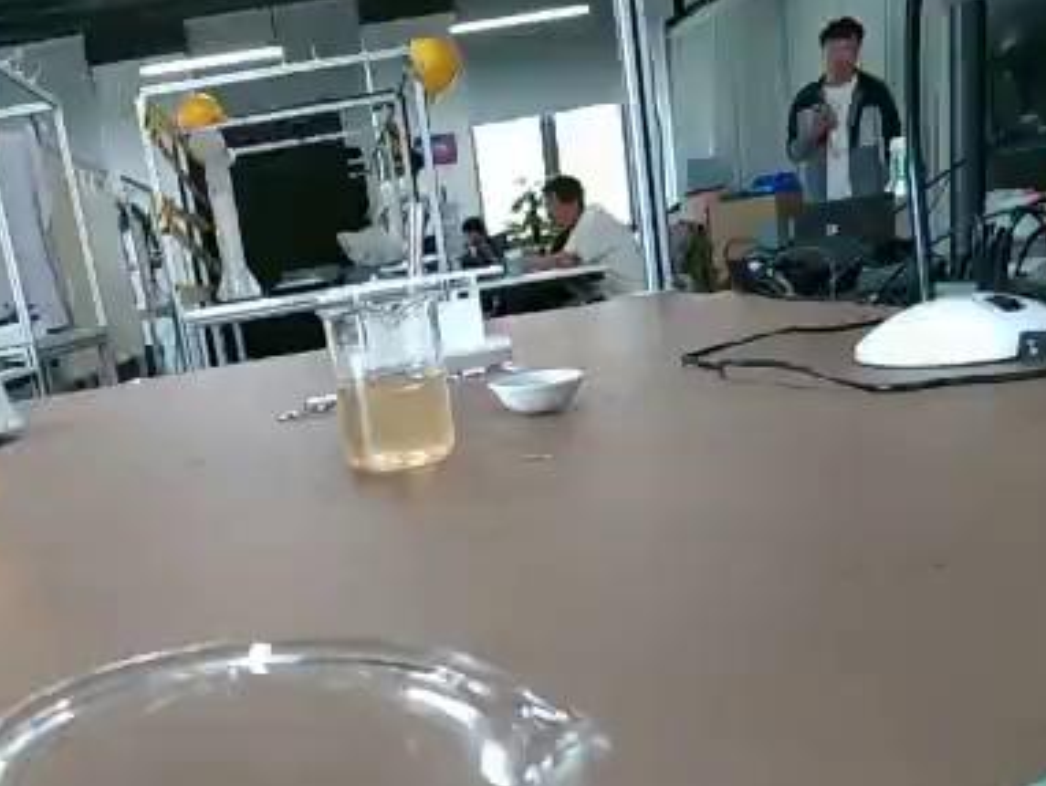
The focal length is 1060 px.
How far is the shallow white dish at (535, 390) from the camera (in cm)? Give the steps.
Physical size ≈ 5.6 cm
Edges: (497, 395), (576, 389)
Size in the image = √((576 - 497)² + (395 - 389)²) = 79 px
Depth = focal length · physical size / size in the image = 1060 · 5.6 / 79 = 75.1 cm
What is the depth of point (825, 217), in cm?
158.6
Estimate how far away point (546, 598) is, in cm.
37.6
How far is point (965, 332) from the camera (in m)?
0.699
